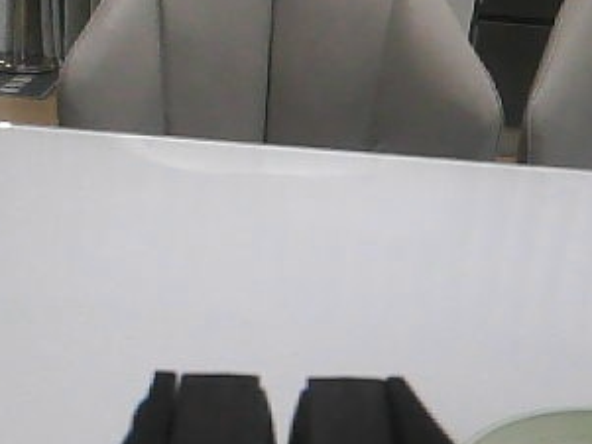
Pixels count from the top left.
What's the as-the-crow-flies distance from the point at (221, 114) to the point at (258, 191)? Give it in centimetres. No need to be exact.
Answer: 39 cm
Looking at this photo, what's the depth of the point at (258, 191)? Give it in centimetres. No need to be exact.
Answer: 76 cm
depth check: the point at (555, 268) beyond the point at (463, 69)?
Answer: No
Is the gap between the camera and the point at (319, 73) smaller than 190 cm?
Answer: Yes
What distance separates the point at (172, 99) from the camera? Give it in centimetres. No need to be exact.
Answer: 110 cm
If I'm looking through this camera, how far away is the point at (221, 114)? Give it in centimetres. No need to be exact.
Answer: 113 cm
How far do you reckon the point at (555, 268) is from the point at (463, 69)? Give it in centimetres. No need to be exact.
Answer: 45 cm
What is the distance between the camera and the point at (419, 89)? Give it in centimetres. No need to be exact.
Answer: 109 cm
